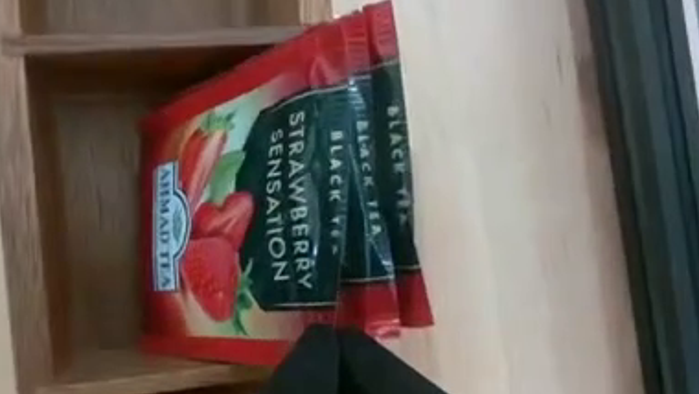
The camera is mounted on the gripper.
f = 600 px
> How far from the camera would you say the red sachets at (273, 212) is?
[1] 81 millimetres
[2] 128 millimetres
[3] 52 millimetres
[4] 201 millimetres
[2]
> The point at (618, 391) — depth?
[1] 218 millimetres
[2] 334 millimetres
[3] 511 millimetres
[1]
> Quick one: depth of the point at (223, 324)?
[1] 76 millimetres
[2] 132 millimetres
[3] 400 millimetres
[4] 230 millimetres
[2]
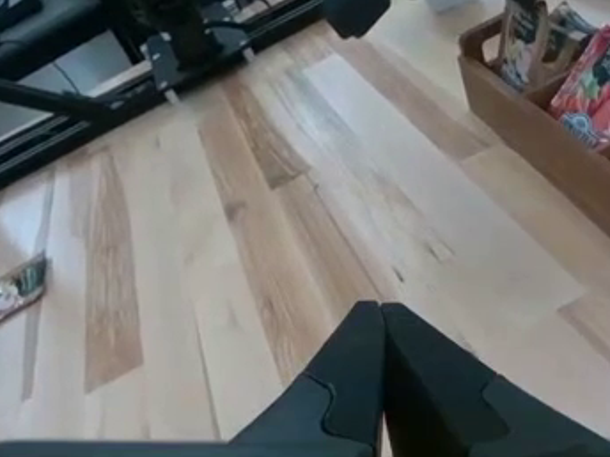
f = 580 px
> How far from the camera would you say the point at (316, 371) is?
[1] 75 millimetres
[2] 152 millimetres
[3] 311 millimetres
[1]
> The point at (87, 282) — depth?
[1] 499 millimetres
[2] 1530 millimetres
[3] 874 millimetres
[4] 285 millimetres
[1]
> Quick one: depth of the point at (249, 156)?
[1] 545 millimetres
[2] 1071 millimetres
[1]
